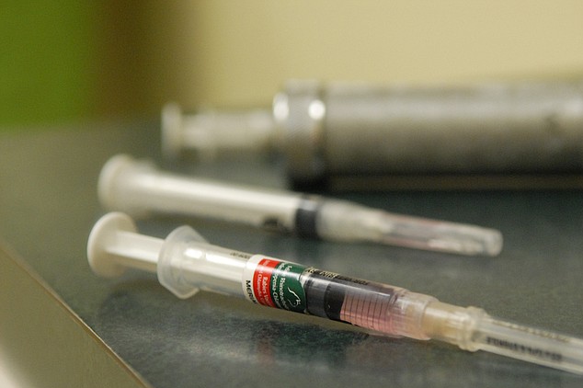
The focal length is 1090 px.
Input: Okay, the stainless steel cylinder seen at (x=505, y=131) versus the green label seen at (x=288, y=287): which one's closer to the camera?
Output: The green label is nearer.
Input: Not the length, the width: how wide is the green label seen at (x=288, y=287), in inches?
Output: My estimate is 0.3 inches.
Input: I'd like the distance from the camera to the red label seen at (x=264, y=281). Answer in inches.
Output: Close to 10.6 inches.
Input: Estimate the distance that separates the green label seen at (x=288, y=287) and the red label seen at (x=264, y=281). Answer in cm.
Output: The distance is about 0.7 centimeters.
